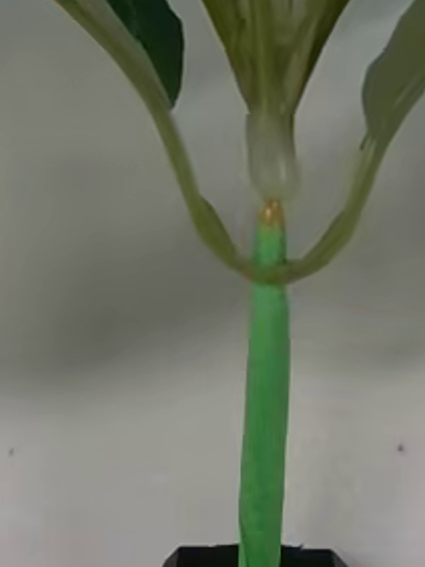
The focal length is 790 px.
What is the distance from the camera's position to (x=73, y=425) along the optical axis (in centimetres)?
11.8

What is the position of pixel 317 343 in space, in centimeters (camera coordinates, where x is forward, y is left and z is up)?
(11.4, -1.5, -0.8)

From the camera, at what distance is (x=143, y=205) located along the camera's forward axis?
11.8 cm

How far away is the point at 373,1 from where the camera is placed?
116 mm

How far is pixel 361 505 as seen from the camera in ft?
0.368

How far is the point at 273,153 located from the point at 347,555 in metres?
0.057

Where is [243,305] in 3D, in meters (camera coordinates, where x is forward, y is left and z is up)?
(0.116, -0.005, -0.003)

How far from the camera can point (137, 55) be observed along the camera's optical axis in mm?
118

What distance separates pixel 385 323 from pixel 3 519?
61 mm

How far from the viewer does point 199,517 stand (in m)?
0.115

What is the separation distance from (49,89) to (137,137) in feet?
0.053

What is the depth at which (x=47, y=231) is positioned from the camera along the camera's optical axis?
0.392 ft

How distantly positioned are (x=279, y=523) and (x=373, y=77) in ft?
0.211

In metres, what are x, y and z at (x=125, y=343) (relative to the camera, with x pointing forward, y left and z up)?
(0.117, 0.013, -0.008)

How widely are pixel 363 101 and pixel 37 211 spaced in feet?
0.170

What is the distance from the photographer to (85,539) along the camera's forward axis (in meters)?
0.116

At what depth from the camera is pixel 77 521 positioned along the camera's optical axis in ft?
0.383

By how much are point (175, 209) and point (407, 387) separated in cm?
4.2
